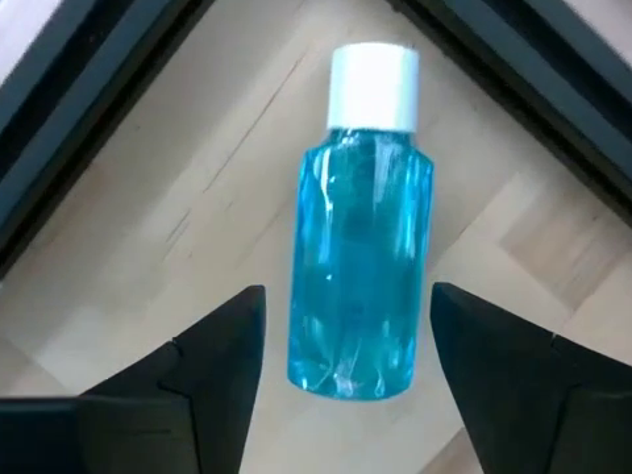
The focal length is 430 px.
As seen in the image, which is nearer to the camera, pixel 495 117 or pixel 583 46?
pixel 583 46

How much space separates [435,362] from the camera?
0.439 ft

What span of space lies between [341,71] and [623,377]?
87mm

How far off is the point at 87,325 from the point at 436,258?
0.108m

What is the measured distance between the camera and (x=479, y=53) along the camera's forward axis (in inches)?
4.16

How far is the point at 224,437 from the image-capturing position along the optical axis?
74 millimetres

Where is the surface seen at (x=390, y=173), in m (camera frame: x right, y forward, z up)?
(0.018, 0.106, 0.016)

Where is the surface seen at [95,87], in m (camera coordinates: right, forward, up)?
(-0.052, 0.100, 0.035)

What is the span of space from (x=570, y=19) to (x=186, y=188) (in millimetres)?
107

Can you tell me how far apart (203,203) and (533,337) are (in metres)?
0.091

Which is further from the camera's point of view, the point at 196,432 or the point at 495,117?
the point at 495,117

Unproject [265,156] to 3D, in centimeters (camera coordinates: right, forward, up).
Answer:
(-1.4, 12.2, 2.3)

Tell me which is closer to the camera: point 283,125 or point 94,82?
point 94,82

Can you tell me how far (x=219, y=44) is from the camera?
117 millimetres

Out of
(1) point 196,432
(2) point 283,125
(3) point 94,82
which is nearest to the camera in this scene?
(1) point 196,432

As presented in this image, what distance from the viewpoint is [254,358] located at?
93 millimetres

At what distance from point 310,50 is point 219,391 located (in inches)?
3.59

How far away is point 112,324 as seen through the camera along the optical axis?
130mm

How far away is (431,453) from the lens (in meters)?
0.138

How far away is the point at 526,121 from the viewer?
4.73 inches

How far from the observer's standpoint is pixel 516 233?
0.127 meters

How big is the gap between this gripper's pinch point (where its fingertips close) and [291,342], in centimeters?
2.2

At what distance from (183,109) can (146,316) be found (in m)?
0.062

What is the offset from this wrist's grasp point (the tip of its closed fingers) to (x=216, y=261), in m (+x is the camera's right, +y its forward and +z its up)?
(-0.040, 0.018, 0.011)

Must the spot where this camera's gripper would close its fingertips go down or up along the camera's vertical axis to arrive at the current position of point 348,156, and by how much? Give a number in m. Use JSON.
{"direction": "up", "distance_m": 0.038}

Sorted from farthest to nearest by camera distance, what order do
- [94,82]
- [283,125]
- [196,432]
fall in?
[283,125] > [94,82] > [196,432]

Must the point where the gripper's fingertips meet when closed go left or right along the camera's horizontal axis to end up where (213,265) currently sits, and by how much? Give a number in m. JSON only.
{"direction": "left", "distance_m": 0.041}
